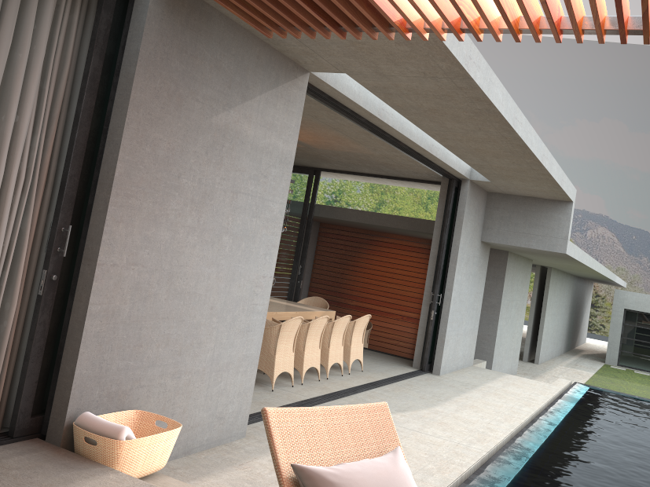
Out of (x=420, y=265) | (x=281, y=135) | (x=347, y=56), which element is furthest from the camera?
(x=420, y=265)

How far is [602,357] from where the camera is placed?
2912 cm

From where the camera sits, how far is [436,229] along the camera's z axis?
11.8m

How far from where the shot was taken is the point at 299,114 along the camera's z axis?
20.2ft

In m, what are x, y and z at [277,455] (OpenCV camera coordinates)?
(-0.16, 0.73, 2.46)

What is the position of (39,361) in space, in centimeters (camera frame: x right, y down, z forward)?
(-171, 70, 420)

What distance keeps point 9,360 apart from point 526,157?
6542 mm

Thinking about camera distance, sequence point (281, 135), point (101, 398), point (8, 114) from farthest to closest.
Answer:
point (281, 135) → point (101, 398) → point (8, 114)

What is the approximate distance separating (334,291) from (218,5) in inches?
514

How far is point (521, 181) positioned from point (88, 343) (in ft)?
26.9

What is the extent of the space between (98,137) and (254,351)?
2.50m

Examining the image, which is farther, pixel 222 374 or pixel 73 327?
pixel 222 374

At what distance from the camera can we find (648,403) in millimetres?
12893

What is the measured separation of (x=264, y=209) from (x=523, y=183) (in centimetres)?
638

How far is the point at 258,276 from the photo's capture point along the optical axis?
5.94 meters

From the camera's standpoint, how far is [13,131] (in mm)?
3952

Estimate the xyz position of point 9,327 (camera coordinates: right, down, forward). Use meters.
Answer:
(-1.87, 0.50, 4.12)

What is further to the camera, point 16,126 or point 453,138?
point 453,138

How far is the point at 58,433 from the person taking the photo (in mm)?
4207

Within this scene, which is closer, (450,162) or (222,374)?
(222,374)

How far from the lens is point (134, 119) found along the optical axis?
427cm

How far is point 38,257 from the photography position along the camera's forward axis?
427 centimetres

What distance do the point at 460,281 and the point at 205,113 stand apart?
7.93m
